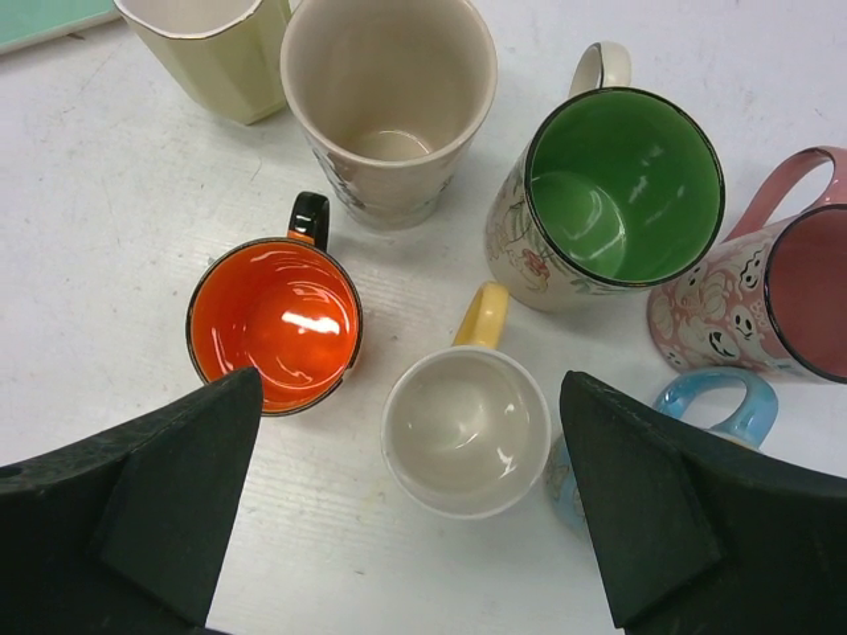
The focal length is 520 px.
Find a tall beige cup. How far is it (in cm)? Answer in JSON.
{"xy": [388, 93], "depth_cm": 30.4}
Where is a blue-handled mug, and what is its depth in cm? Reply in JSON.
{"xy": [756, 414], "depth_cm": 25.4}
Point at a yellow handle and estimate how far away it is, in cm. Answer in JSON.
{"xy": [483, 319], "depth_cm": 25.9}
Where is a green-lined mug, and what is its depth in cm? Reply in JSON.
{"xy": [622, 205], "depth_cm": 34.3}
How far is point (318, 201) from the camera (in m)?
0.280
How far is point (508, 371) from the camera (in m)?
0.253
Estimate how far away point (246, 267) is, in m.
0.280
